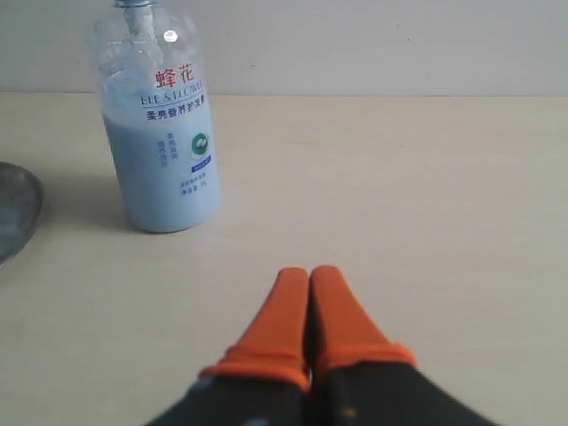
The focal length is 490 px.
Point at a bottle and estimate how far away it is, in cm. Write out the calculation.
Position in the image: (164, 118)
Endpoints: (99, 99), (204, 80)
Apparent size = √((204 - 99)² + (99 - 80)²) = 107 px
Physical size ≈ 7.9 cm
Depth = focal length · physical size / apparent size = 490 · 7.9 / 107 = 36.2 cm
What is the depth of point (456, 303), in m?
0.355
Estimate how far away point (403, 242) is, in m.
0.414
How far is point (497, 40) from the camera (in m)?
0.627
